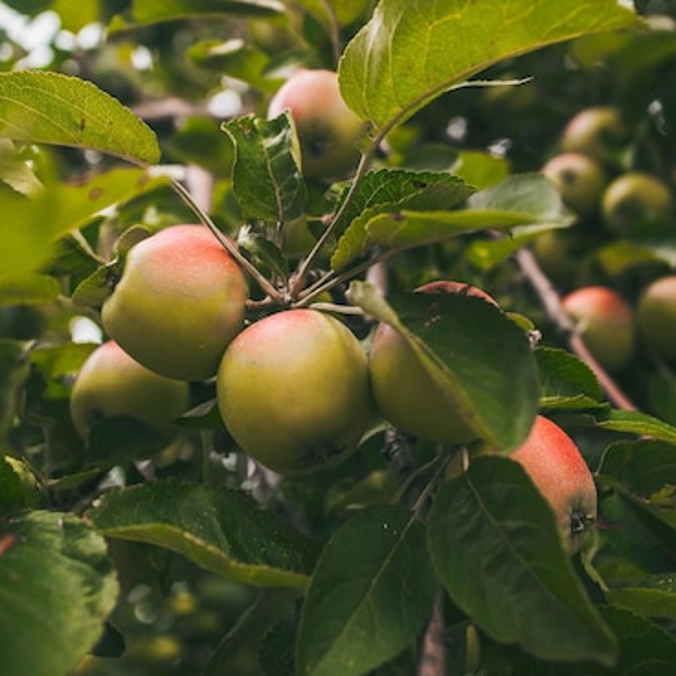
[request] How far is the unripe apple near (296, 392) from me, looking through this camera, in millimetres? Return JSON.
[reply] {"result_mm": 531}
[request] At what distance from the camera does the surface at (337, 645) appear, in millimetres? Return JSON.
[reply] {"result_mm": 509}
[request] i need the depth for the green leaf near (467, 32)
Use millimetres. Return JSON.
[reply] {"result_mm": 521}
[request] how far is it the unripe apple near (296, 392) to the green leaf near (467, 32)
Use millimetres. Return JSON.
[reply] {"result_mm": 133}
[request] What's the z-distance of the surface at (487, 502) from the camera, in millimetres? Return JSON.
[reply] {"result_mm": 520}
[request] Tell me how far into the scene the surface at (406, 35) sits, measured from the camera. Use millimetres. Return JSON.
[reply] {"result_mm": 527}
